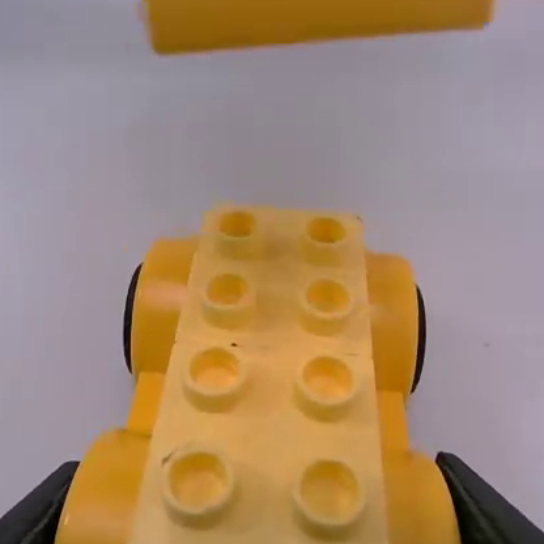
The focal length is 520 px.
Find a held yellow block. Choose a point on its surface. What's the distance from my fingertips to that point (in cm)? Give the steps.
Where the fingertips would meet: pixel (259, 488), depth ≈ 9.5 cm
Held yellow block: pixel (318, 8), depth ≈ 4.6 cm
Ahead = object depth - fingertip depth = 4.6 - 9.5 = -4.9 cm
Right of the fingertips ≈ 0.5 cm
Down from the fingertips ≈ -6.1 cm
Total distance = sqrt(ahead^2 + right^2 + down^2) = sqrt((-4.9)^2 + 0.5^2 + (-6.1)^2) = 7.8 cm
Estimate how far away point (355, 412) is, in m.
0.072
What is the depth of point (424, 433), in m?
0.115
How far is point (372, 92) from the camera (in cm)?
22.4
